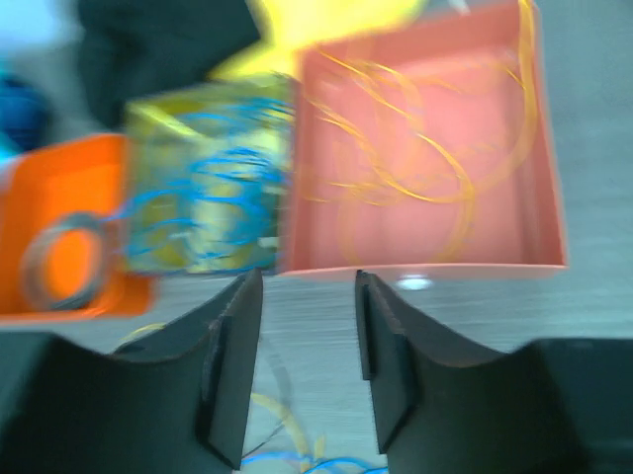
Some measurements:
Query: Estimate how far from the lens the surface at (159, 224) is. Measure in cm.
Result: 38.7
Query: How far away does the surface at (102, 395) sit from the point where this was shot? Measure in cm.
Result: 4.6
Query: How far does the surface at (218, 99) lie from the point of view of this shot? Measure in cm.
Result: 38.4
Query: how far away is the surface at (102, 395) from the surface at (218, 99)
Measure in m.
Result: 0.379
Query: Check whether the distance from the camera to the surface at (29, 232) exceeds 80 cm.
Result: Nope.
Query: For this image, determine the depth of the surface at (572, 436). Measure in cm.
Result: 3.3
